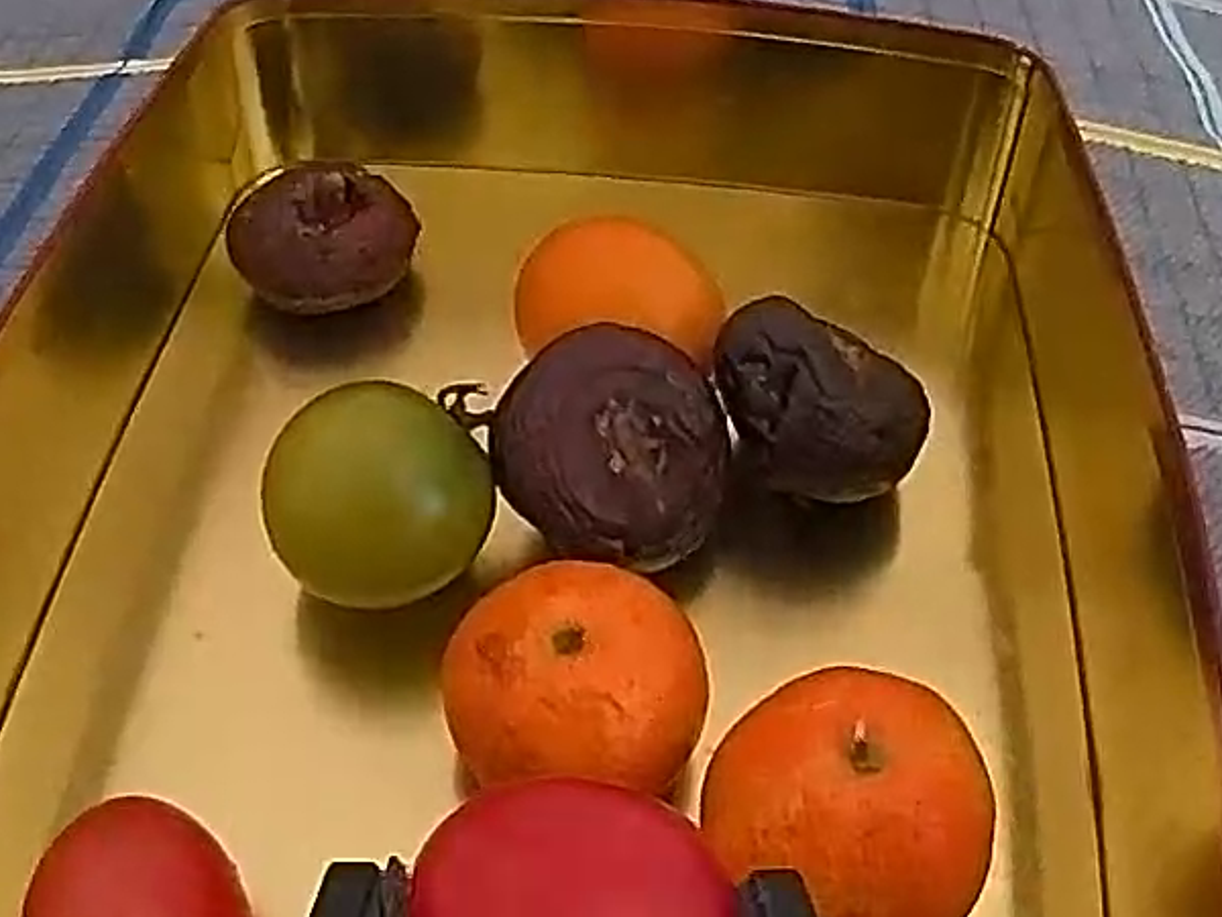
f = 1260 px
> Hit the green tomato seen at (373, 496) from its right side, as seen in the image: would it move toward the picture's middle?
No.
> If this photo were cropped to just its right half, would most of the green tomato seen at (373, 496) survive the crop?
No.
